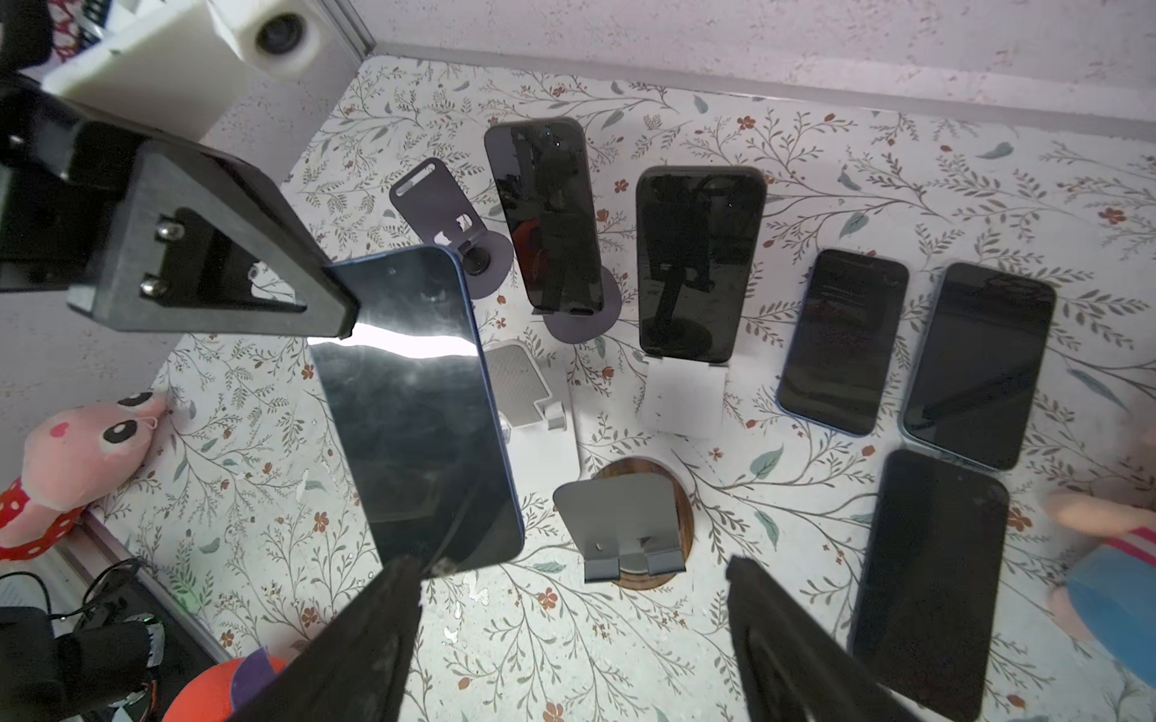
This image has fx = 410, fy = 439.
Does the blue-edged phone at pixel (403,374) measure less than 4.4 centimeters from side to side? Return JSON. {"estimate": false}
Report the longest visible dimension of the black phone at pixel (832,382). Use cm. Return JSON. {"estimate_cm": 14.5}
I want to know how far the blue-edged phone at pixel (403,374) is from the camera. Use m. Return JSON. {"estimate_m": 0.178}
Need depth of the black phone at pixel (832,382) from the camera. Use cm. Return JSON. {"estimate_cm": 32.8}
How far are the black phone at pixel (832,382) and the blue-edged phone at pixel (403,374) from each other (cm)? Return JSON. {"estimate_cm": 32.2}
